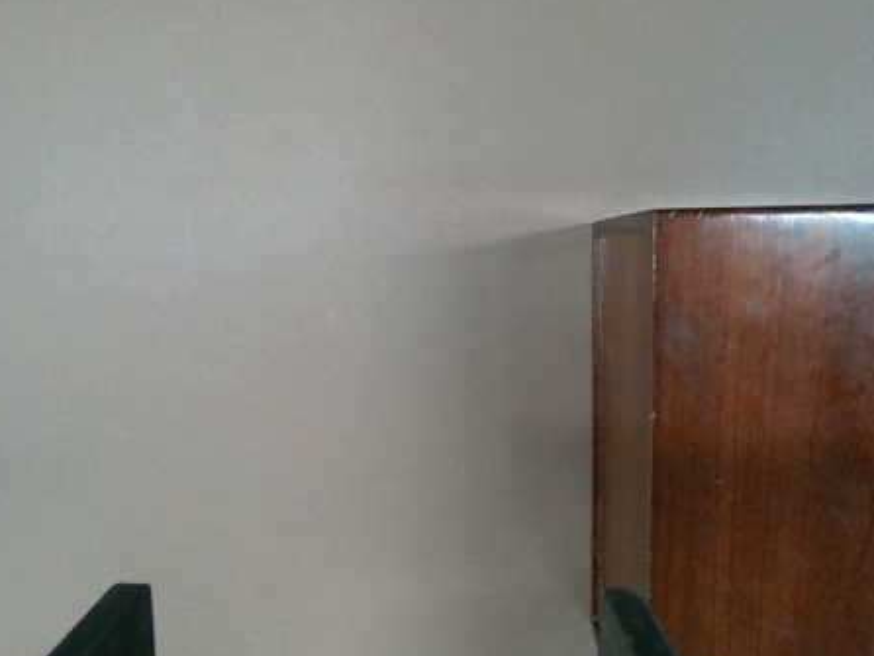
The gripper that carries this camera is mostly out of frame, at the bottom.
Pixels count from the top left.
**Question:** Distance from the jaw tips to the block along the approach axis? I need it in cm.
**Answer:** 25.5 cm or so.

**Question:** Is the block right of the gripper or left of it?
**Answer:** Hmm, right.

